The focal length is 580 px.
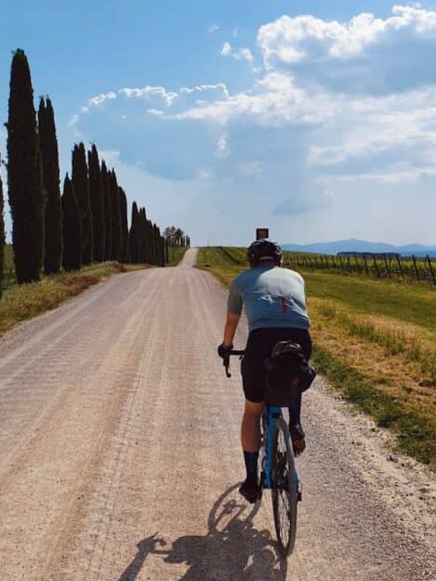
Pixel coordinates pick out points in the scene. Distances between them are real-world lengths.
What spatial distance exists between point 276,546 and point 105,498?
5.34ft

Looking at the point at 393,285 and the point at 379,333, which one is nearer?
the point at 379,333

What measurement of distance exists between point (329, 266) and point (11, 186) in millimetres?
34073

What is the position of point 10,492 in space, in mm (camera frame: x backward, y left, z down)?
(-5228, 1849, 1815)

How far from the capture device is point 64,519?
4.70 metres

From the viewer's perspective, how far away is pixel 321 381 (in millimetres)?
9882

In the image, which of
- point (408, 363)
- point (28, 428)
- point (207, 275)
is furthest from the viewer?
point (207, 275)

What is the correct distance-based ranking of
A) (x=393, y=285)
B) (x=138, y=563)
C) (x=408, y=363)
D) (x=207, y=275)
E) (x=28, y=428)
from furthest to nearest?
(x=207, y=275) → (x=393, y=285) → (x=408, y=363) → (x=28, y=428) → (x=138, y=563)

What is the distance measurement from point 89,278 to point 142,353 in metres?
22.6

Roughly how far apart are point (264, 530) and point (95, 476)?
71.5 inches

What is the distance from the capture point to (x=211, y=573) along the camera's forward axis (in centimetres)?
395

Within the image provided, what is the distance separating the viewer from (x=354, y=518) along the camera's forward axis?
476cm

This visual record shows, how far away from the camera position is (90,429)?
693 cm

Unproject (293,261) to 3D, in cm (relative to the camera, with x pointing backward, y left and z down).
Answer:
(-6990, -918, -342)

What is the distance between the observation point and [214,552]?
13.9ft

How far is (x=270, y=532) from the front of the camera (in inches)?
181

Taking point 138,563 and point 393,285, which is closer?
point 138,563

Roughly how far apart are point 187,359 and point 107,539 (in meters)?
6.68

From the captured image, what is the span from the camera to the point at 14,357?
11.4m

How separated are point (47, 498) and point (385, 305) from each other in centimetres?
2057

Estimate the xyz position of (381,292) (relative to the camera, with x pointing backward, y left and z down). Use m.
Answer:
(-29.69, -8.55, 0.11)

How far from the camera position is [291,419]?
4.50 metres
